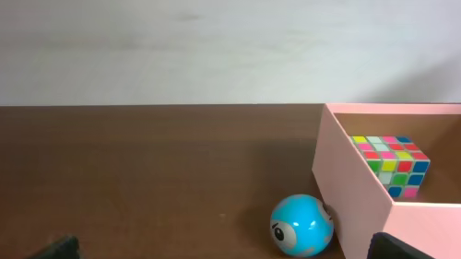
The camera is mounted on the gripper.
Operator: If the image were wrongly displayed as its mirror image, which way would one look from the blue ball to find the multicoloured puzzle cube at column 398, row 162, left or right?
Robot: left
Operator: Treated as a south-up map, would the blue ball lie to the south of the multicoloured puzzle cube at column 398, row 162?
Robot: no
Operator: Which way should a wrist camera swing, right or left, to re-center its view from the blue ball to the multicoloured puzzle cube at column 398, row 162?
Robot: right
